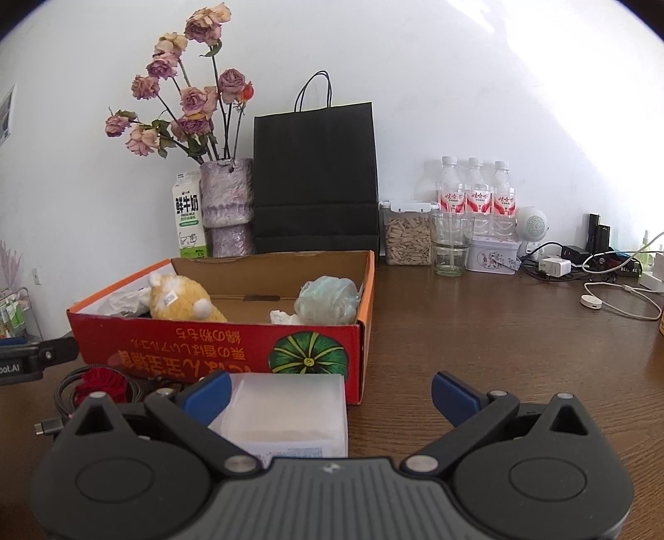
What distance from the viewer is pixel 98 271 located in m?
0.912

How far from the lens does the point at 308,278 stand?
0.441 m

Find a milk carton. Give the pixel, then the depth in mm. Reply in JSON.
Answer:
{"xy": [189, 216], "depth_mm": 666}

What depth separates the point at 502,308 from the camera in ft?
1.275

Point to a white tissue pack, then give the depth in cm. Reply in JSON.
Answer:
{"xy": [286, 411], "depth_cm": 17.3}

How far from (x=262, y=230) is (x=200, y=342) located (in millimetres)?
443

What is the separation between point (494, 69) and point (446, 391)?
0.774 m

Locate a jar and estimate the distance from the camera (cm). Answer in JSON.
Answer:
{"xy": [406, 234], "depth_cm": 58.6}

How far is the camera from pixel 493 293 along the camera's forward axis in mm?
445

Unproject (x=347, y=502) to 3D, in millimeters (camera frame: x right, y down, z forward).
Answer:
(3, 35, 45)

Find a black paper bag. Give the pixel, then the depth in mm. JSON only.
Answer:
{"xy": [315, 182], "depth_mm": 582}

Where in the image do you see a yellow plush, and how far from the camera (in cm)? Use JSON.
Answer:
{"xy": [178, 299], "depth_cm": 23.5}

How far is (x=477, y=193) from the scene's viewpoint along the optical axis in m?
0.584

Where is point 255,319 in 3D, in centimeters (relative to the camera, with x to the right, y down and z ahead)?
(-10.3, 2.5, 40.1)

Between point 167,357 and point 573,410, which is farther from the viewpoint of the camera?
point 167,357

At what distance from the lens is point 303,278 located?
0.442m

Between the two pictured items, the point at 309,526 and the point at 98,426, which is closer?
the point at 309,526

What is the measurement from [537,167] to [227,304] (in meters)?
0.733

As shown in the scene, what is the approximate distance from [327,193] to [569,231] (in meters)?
0.612

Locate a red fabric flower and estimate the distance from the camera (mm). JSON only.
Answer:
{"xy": [99, 384], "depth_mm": 204}

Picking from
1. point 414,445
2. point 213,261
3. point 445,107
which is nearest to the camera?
point 414,445

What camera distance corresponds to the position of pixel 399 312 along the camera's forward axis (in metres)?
0.400

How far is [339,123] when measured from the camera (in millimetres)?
531
